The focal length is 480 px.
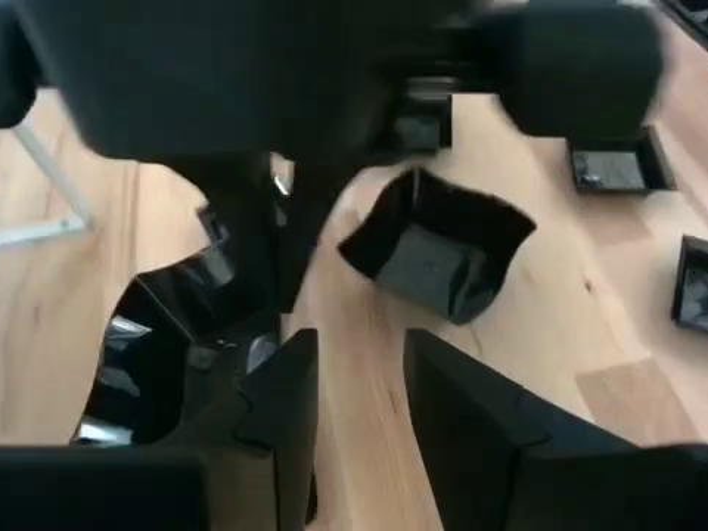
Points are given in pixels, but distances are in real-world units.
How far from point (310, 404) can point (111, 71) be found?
6.3cm

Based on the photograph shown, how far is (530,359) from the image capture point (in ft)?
0.888

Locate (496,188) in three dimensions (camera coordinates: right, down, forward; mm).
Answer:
(99, -54, 343)

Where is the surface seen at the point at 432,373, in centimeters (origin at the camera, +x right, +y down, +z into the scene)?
(1.4, 1.9, 8.7)

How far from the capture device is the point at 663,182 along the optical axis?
0.322 meters

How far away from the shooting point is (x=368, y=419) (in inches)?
9.98

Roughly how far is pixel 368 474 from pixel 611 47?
20.6cm

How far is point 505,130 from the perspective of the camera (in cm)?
37.5

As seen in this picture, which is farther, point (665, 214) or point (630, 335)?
point (665, 214)

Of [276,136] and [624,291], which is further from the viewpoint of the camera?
[624,291]

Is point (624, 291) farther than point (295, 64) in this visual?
Yes

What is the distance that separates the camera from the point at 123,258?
12.55 inches

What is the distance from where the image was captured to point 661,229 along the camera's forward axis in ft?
1.041

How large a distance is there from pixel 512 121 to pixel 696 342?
231mm

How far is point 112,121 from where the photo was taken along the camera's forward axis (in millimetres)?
74

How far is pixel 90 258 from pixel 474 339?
0.260 metres

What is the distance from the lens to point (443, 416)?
0.083 meters
